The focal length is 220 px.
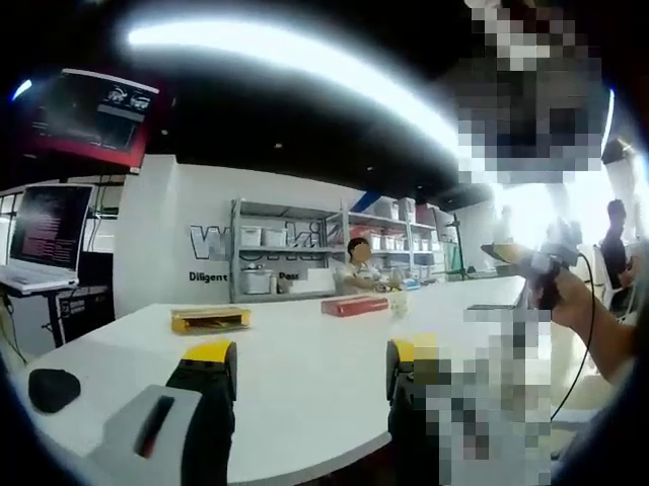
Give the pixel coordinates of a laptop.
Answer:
[44, 239]

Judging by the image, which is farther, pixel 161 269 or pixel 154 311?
pixel 161 269

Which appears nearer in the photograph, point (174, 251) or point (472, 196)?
point (174, 251)

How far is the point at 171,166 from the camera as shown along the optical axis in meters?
2.476

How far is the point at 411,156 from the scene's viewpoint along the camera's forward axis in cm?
334.1

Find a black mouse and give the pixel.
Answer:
(52,388)

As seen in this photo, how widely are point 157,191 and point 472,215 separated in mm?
6526

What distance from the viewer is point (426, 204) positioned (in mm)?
5221

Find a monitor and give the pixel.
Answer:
(93, 115)

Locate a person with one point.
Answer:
[357,266]

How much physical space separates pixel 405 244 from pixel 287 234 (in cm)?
230.3

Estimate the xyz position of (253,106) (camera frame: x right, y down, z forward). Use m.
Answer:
(-0.819, -1.696, 2.128)

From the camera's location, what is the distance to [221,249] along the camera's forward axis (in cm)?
282.3

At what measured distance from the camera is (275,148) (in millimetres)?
2946

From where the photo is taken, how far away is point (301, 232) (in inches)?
138.28

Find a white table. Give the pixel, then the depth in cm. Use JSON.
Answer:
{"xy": [303, 390], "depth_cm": 25.1}

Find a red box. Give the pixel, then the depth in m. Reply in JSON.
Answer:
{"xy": [355, 305], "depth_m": 0.794}

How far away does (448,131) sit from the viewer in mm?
2268

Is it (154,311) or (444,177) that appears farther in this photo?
(444,177)

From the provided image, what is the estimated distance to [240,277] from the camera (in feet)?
7.933

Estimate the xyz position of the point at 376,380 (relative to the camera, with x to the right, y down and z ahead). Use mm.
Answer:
(85, 203, 265)

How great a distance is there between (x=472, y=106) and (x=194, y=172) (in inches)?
165.85

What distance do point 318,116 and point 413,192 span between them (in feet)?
10.700
